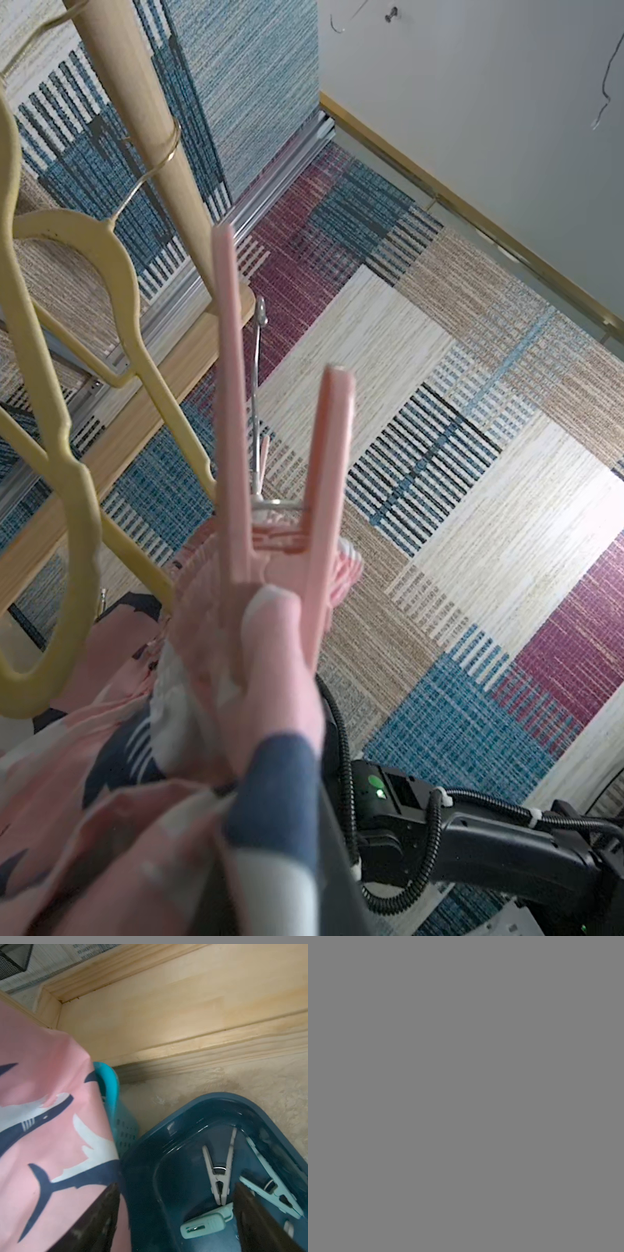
To land the fingertips on the dark tray at pixel (199, 1103), translate the gripper 0.022 m to the right, 0.004 m up and 0.090 m forward.
